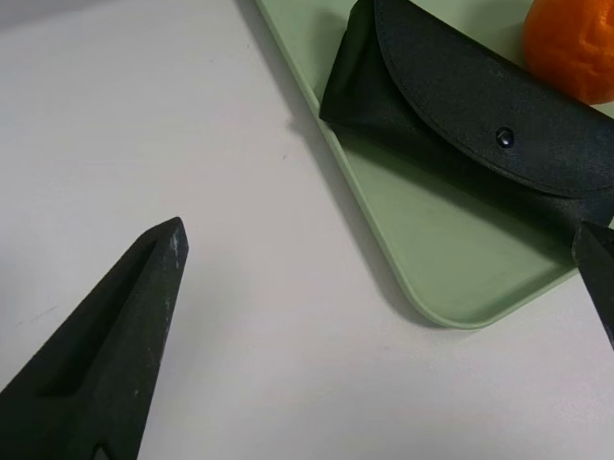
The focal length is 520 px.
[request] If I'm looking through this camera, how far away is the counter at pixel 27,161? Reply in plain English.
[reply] The counter at pixel 27,161 lies at roughly 24.1 centimeters from the camera.
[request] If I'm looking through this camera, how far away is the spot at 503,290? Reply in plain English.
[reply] The spot at 503,290 lies at roughly 26.2 centimeters from the camera.
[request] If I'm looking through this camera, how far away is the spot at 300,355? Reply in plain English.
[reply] The spot at 300,355 lies at roughly 24.0 centimeters from the camera.
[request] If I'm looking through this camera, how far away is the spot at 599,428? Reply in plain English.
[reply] The spot at 599,428 lies at roughly 25.6 centimeters from the camera.
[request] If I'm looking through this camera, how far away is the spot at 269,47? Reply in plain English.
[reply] The spot at 269,47 lies at roughly 27.7 centimeters from the camera.
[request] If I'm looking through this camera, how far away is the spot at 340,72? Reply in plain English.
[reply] The spot at 340,72 lies at roughly 25.5 centimeters from the camera.
